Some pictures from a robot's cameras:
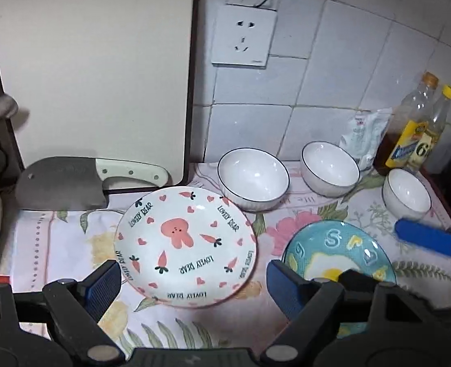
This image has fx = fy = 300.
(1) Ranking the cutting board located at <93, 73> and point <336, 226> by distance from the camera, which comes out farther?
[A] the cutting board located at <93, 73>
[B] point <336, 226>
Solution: [B] point <336, 226>
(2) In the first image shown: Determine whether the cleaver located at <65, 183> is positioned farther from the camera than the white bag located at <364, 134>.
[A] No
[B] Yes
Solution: [A] No
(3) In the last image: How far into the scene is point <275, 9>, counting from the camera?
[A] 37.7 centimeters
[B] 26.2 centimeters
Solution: [A] 37.7 centimeters
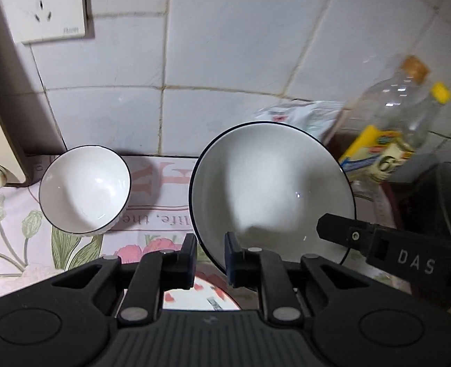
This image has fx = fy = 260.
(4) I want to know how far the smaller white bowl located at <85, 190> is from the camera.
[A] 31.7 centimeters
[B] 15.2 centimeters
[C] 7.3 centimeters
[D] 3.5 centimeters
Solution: [A] 31.7 centimeters
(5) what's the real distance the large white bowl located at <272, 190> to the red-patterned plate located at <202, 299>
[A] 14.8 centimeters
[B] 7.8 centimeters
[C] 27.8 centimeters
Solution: [A] 14.8 centimeters
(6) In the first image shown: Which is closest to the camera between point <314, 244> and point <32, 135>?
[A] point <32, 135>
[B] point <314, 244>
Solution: [A] point <32, 135>
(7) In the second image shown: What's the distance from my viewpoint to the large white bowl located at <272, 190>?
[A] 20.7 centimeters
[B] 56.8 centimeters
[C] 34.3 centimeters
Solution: [A] 20.7 centimeters
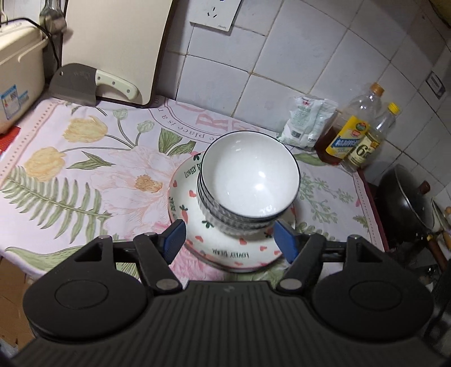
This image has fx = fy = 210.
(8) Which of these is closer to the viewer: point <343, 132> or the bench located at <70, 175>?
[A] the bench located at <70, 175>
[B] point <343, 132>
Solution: [A] the bench located at <70, 175>
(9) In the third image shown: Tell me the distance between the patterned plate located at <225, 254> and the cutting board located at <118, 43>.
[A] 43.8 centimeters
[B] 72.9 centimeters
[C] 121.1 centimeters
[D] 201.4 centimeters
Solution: [A] 43.8 centimeters
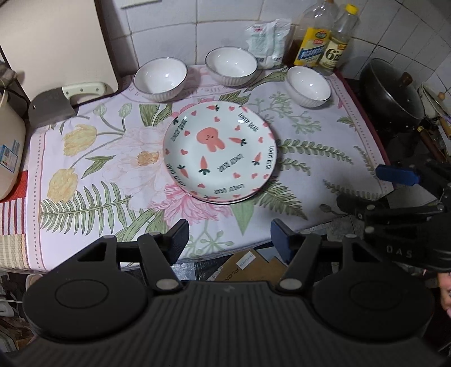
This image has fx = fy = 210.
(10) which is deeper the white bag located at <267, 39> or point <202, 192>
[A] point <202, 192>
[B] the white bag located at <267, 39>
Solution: [B] the white bag located at <267, 39>
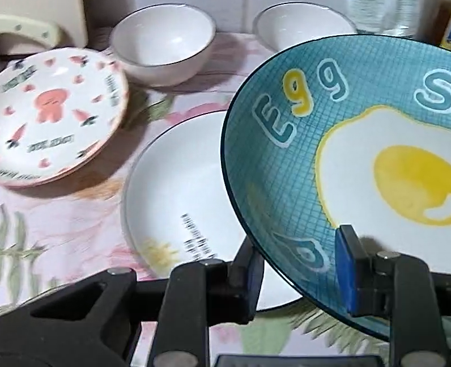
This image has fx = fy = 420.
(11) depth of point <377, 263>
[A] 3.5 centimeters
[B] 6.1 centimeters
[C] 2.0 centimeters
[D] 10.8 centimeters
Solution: [D] 10.8 centimeters
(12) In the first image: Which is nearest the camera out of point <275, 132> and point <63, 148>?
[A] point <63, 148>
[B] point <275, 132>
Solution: [A] point <63, 148>
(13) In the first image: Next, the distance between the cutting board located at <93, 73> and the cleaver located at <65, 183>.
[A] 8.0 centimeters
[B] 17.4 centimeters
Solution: [B] 17.4 centimeters
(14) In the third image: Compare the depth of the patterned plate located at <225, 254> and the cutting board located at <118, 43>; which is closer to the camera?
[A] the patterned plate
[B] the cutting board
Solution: [A] the patterned plate
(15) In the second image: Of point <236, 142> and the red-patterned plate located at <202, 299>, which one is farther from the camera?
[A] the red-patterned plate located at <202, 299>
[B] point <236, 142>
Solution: [A] the red-patterned plate located at <202, 299>
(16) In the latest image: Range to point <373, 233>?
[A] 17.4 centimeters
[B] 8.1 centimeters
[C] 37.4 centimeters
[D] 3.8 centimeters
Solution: [A] 17.4 centimeters
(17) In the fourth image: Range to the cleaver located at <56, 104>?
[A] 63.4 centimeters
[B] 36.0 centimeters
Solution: [B] 36.0 centimeters
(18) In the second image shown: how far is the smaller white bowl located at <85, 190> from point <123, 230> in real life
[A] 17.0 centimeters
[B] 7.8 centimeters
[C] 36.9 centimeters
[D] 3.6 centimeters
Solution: [B] 7.8 centimeters
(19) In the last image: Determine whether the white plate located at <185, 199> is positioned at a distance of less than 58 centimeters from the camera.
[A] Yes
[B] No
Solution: [A] Yes
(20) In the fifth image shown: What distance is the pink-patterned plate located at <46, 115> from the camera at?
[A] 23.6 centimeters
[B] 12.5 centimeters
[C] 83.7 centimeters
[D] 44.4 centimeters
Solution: [D] 44.4 centimeters
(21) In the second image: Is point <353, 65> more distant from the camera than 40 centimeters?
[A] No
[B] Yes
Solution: [A] No
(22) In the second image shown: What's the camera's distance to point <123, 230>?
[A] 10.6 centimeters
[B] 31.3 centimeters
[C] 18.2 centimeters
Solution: [B] 31.3 centimeters
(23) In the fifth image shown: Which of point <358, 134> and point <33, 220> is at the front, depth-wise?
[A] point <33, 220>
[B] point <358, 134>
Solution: [B] point <358, 134>
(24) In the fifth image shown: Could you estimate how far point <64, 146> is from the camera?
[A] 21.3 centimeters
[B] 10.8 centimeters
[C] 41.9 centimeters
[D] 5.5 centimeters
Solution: [C] 41.9 centimeters
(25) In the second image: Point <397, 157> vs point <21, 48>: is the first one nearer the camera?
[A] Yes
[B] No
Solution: [B] No
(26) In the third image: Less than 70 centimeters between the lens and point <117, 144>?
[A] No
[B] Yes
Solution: [B] Yes
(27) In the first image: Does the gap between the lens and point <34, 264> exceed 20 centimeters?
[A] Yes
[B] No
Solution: [A] Yes
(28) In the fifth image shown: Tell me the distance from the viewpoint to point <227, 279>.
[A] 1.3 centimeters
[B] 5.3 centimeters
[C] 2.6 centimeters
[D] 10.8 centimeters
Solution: [D] 10.8 centimeters
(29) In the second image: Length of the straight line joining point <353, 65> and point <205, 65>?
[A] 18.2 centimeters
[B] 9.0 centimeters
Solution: [A] 18.2 centimeters
